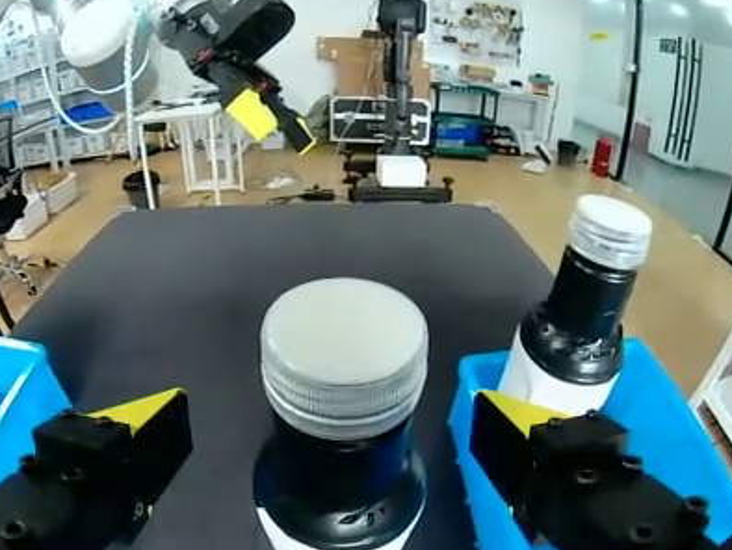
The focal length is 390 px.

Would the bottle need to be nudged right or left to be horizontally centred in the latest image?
Left.

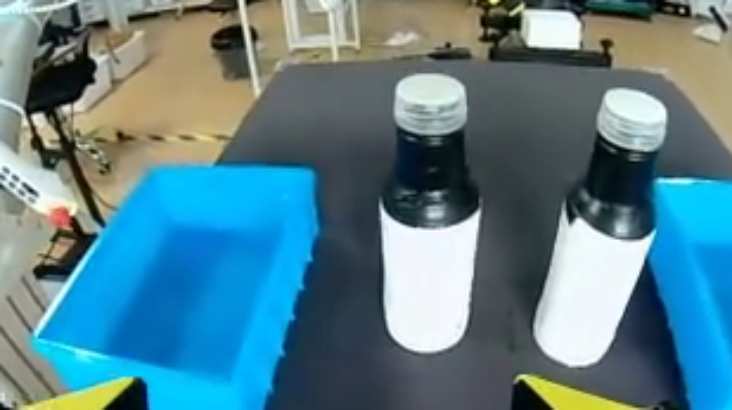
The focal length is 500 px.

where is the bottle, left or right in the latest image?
Right.

